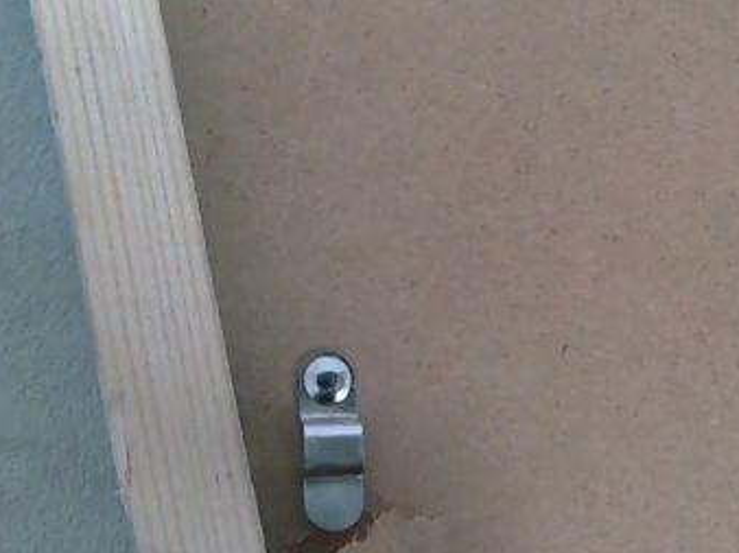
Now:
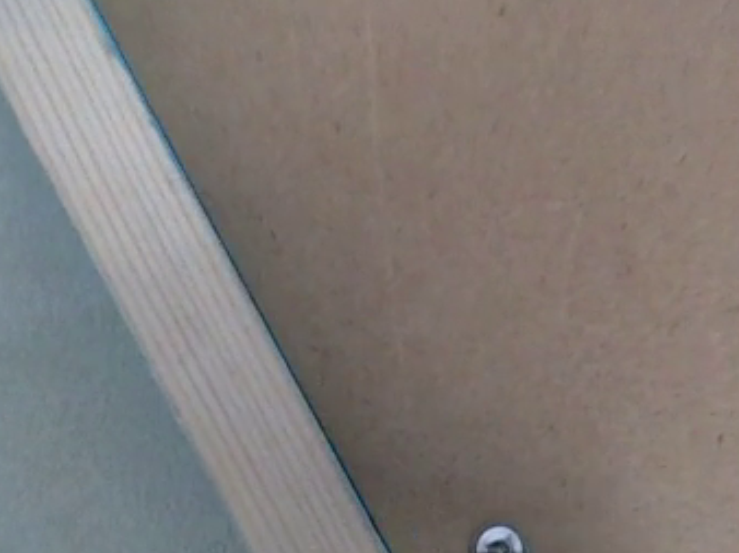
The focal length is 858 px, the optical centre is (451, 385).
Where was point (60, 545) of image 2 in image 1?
[75, 323]
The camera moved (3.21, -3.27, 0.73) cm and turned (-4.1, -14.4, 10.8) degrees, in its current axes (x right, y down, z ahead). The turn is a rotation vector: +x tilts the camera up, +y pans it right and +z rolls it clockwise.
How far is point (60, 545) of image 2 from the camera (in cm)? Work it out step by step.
Match in image 1: (75, 323)
Lens distortion: small
Without the rotation = (75, 323) rotated by (4.1, 14.4, -10.8) degrees = (299, 315)
Shift in x = 299 - 60 = 239 px
Pixels from centre = 299 - 451 = -152 px
Depth = (focal length * move right - pixels from centre * move ahead) / shift = (858 * 3.21 - (-152) * 0.73) / 239 = (2754.18 - (-110.96)) / 239 = 2865.14 / 239 = 12.0 cm
